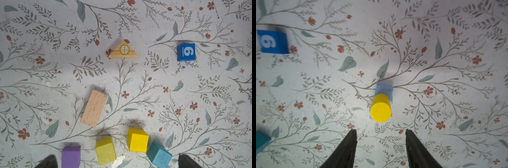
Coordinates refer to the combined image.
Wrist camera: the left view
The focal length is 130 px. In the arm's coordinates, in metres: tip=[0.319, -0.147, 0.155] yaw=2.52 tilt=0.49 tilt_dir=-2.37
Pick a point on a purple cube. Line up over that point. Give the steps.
Purple cube: pixel (70, 157)
Spot straight below the gripper: (111, 118)
Offset right in the image ~ -0.070 m
Offset up in the image ~ -0.058 m
Image right, in the arm's axes = (cos(yaw), sin(yaw)) = (cos(2.52), sin(2.52)) = (-0.813, 0.582)
Image up, in the arm's axes = (-sin(yaw), cos(yaw)) = (-0.582, -0.813)
Move = offset right * image right + offset up * image up = -0.070 * (-0.813, 0.582) + (-0.058) * (-0.582, -0.813) = (0.091, 0.006) m
Goal = tip + move = (0.319, -0.147) + (0.091, 0.006) = (0.410, -0.141) m
Distance to move = sqrt(0.091**2 + 0.006**2) = 0.091 m
Lined up to begin with (within 0.02 m)? 0.091 >= 0.02, so no
